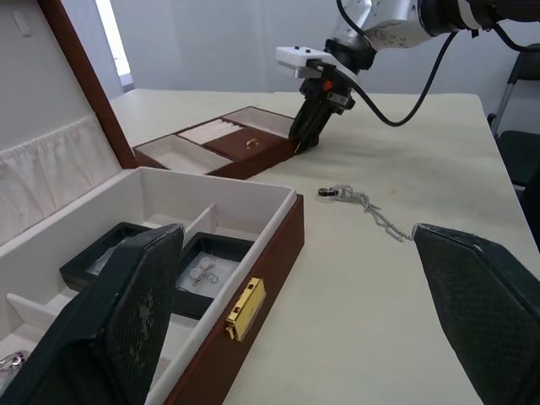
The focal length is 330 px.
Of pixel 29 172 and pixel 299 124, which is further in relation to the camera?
pixel 299 124

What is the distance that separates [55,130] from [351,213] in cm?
27.2

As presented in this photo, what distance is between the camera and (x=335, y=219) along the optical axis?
0.319 meters

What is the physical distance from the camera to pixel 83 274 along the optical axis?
24.8 centimetres

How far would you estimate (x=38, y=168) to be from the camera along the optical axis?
261mm

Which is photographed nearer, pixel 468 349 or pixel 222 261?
pixel 468 349

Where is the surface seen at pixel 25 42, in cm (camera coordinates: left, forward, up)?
(19.0, 25.7, 12.3)

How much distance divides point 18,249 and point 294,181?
26.3 centimetres

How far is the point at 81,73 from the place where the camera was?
0.291 metres

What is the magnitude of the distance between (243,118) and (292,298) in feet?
1.145

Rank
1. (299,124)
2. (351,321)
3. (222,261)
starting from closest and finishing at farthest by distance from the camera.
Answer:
(351,321)
(222,261)
(299,124)

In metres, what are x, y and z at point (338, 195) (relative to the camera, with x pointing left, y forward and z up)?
(-0.071, 0.348, 0.005)

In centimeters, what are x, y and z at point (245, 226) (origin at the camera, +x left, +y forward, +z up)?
(2.1, 29.2, -2.3)

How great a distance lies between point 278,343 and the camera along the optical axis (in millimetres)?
211

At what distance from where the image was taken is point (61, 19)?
26.9 centimetres

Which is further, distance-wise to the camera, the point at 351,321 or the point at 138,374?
the point at 351,321

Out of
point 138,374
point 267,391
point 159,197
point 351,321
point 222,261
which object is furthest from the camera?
point 159,197

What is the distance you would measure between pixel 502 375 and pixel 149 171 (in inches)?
11.68

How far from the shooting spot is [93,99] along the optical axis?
301mm

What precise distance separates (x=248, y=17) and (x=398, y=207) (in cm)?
71.4

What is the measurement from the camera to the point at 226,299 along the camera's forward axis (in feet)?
0.584

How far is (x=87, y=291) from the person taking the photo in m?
0.062

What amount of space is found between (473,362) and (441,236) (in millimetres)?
29
